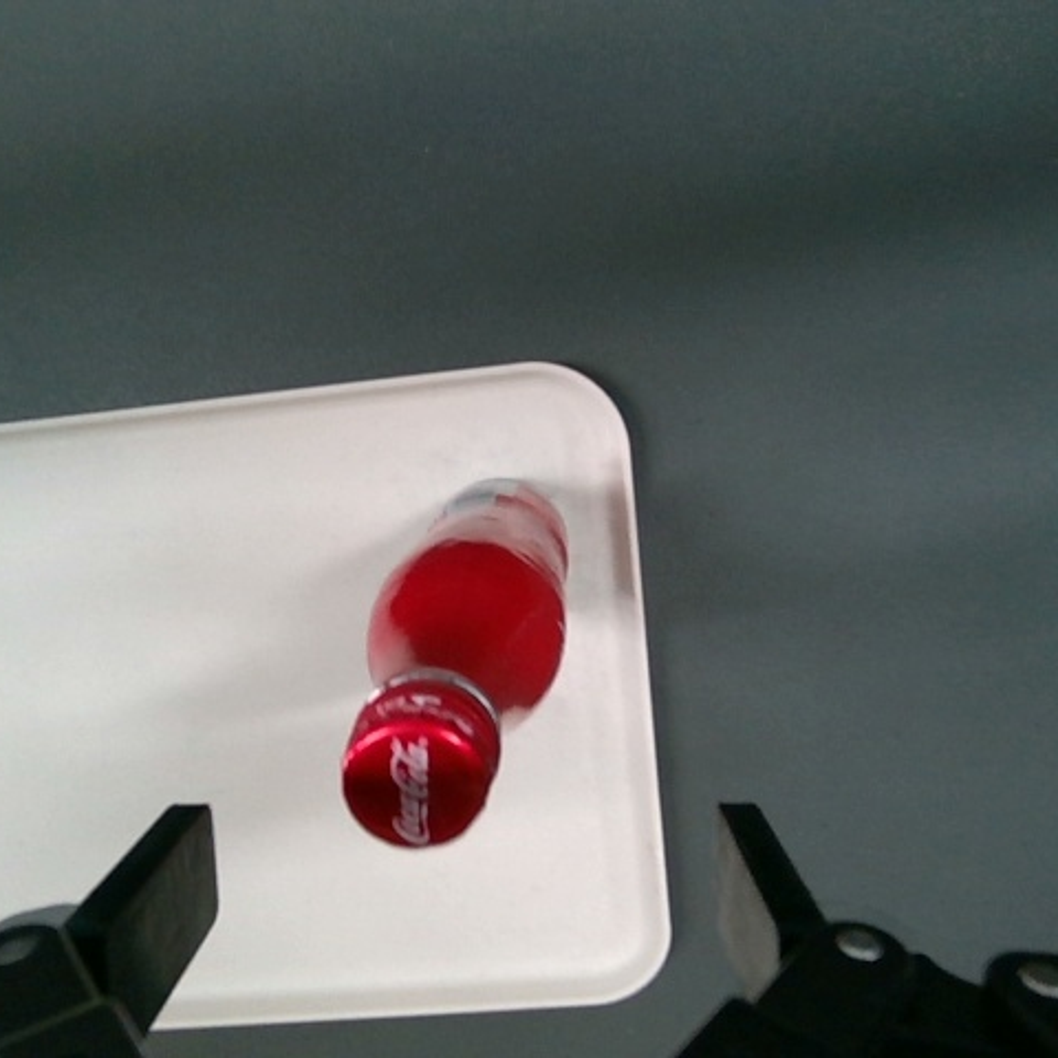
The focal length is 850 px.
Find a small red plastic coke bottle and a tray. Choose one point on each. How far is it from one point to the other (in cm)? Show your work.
Small red plastic coke bottle: pixel (466, 638), depth ≈ 18.6 cm
Tray: pixel (69, 627), depth ≈ 33.4 cm
Offset across the image ≈ 16.5 cm
Depth offset = 33.4 − 18.6 = 14.8 cm
Total distance = √(offset across the image² + depth offset²) = √(16.5² + 14.8²) = 22.2 cm
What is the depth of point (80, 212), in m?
0.304
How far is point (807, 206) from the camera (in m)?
0.296
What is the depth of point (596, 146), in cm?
29.4
